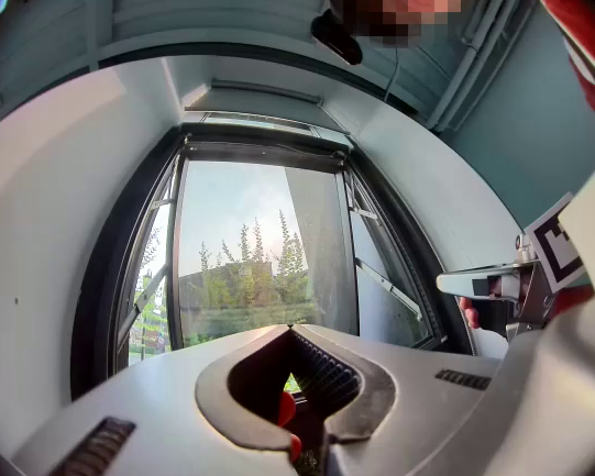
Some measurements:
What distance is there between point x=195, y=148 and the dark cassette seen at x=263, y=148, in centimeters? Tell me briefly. The dark cassette seen at x=263, y=148 lies at a distance from point x=195, y=148 of about 25.8 centimetres.
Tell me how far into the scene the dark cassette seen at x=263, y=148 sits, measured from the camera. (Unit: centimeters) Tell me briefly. The z-distance from the camera to the dark cassette seen at x=263, y=148 is 58.7 centimetres.
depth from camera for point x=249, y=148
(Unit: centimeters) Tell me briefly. Point x=249, y=148 appears at a camera distance of 57.4 centimetres.
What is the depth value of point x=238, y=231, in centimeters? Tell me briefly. In this image, the depth of point x=238, y=231 is roughly 56.5 centimetres.
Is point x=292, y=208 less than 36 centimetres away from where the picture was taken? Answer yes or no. No.
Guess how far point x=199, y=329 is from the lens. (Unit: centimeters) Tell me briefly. The camera is separated from point x=199, y=329 by 45.6 centimetres.
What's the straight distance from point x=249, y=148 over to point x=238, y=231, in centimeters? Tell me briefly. The actual distance between point x=249, y=148 and point x=238, y=231 is close to 31.4 centimetres.
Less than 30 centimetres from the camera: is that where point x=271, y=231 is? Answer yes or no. No.
